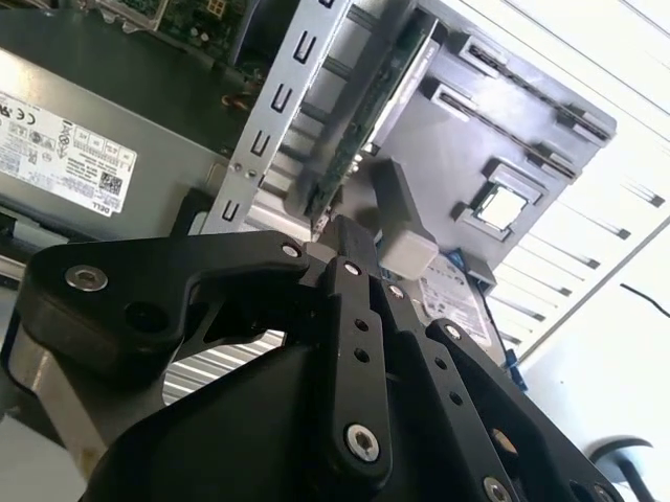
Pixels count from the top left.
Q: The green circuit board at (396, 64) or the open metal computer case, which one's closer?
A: the green circuit board
